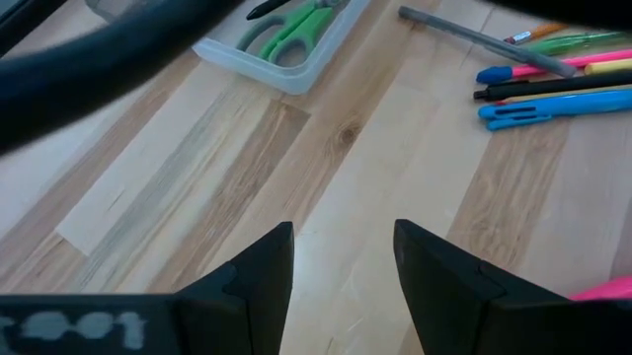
To face the grey pen at column 484, row 40 head-on, the hand should translate 12.6 centimetres right and 7.5 centimetres up.
